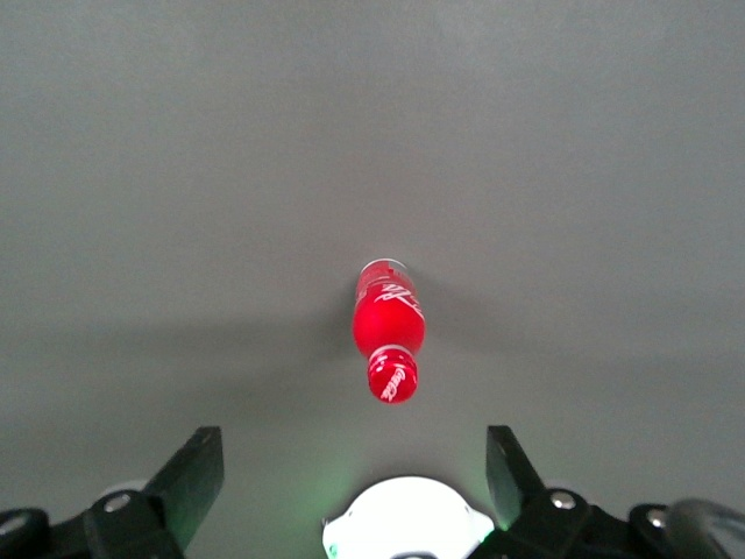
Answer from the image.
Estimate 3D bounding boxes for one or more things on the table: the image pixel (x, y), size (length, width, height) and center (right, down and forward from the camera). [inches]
red plastic bottle: [388, 319]; [1.8, 1.4, 7.3]; [0.4, 0.9, 12.9] in

